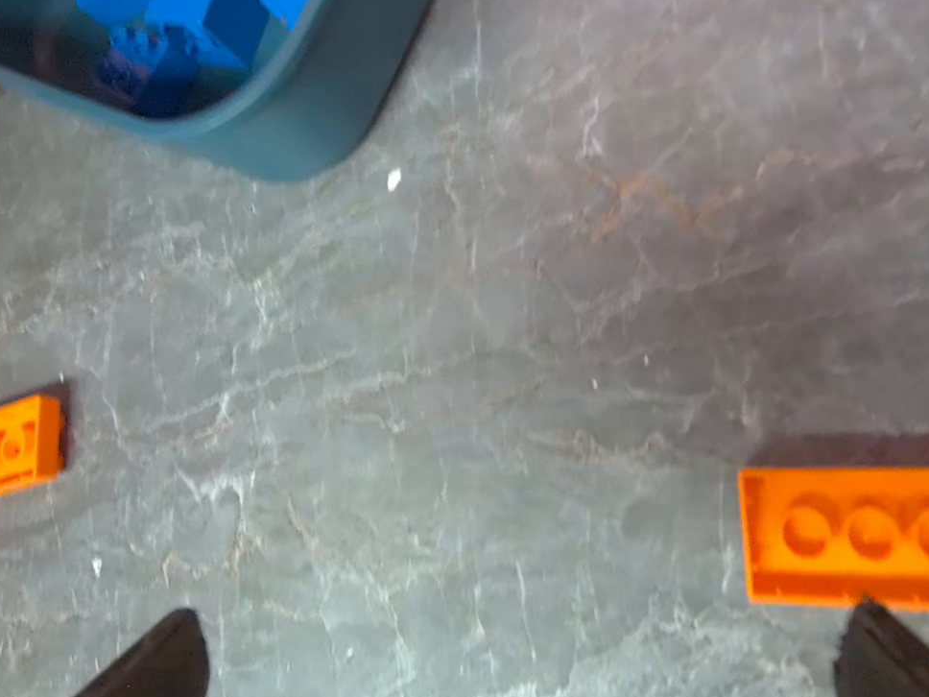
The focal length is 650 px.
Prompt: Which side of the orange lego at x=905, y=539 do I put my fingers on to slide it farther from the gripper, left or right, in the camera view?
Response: Left.

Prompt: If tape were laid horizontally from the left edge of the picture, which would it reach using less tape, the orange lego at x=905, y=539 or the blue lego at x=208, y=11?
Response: The blue lego.

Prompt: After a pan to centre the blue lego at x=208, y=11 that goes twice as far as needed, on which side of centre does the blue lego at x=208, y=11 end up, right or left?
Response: Right.

